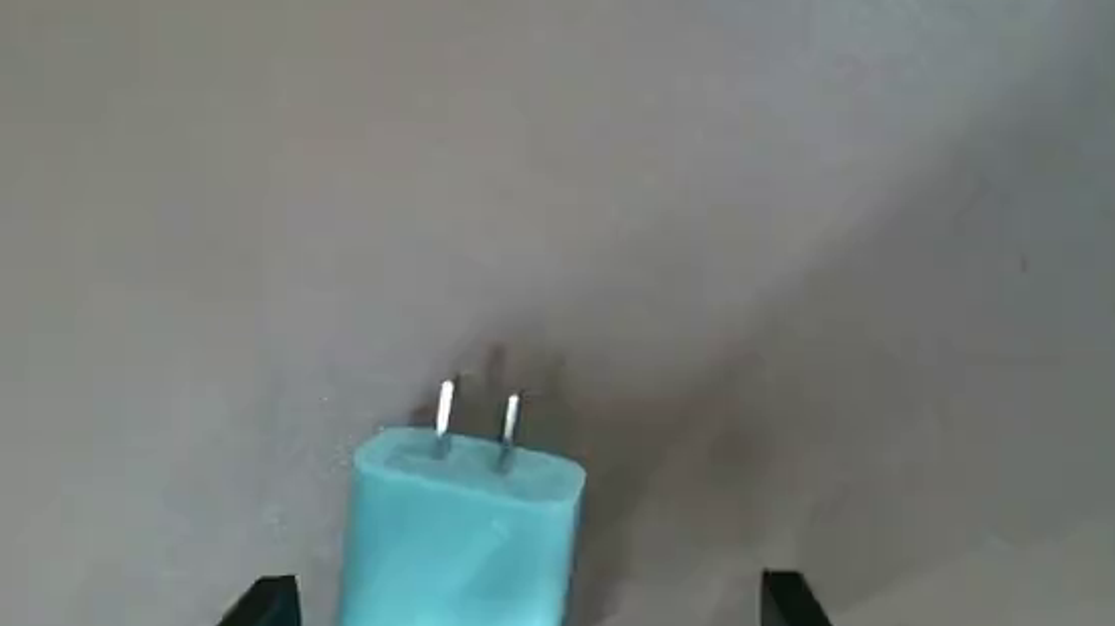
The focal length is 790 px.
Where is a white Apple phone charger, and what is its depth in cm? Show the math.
Position in the image: (461, 574)
Edges: (342, 569), (565, 604)
Apparent size = √((565 - 342)² + (604 - 569)²) = 226 px
True size ≈ 4.2 cm
Depth = focal length × true size / apparent size = 790 × 4.2 / 226 = 14.7 cm
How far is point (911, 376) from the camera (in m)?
0.147
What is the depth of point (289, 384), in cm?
16.6
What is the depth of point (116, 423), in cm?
17.3
